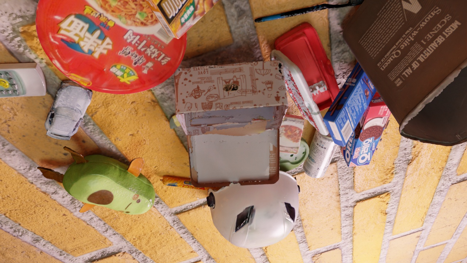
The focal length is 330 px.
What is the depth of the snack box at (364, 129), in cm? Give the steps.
Endpoints: (385, 104), (347, 165)
Physical span: about 16.4 cm
Apparent span = sqrt((385 - 347)^2 + (165 - 104)^2) = 72 px
Depth = focal length * physical span / apparent span = 330 * 16.4 / 72 = 75.2 cm
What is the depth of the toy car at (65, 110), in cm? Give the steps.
Endpoints: (78, 84), (55, 138)
Physical span: about 10.1 cm
Apparent span = sqrt((78 - 55)^2 + (138 - 84)^2) = 59 px
Depth = focal length * physical span / apparent span = 330 * 10.1 / 59 = 56.5 cm
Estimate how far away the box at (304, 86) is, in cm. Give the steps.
Endpoints: (277, 38), (327, 134)
Physical span: about 19.7 cm
Apparent span = sqrt((327 - 277)^2 + (134 - 38)^2) = 108 px
Depth = focal length * physical span / apparent span = 330 * 19.7 / 108 = 60.2 cm
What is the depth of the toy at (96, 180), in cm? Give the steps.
Endpoints: (37, 168), (152, 186)
Physical span: about 24.3 cm
Apparent span = sqrt((152 - 37)^2 + (186 - 168)^2) = 116 px
Depth = focal length * physical span / apparent span = 330 * 24.3 / 116 = 69.1 cm
